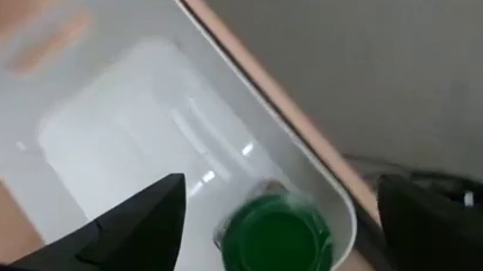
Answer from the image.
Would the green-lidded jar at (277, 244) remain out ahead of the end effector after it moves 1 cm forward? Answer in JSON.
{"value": true}

